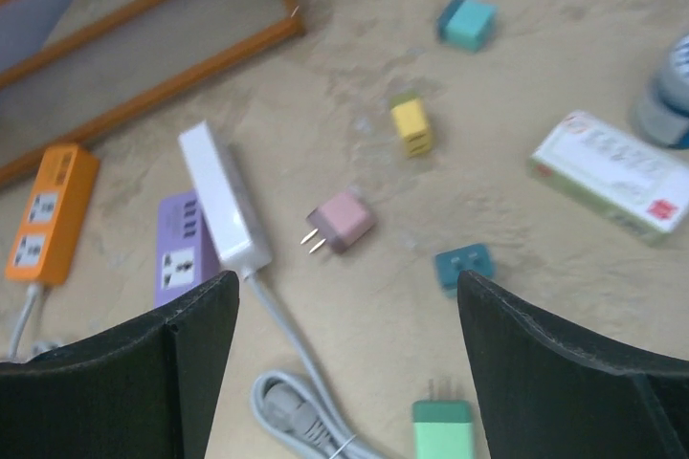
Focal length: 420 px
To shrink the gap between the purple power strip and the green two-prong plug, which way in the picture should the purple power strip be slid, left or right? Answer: Right.
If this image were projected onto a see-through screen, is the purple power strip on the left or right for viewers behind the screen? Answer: Right.
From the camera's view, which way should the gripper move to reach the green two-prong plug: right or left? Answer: Right.
